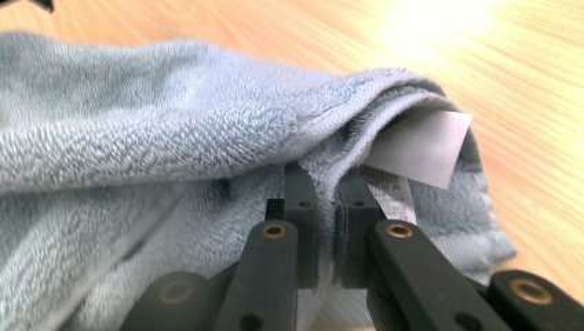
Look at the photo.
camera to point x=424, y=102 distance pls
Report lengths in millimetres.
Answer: It's roughly 110 mm from the lens.
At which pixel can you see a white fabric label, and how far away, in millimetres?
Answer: x=419, y=146, 120 mm
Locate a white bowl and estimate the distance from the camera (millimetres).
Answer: I can't find the white bowl in this picture.
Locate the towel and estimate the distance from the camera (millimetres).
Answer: x=171, y=138, 91 mm
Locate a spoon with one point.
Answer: I don't see a spoon.
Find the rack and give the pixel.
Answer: I can't spot any rack.
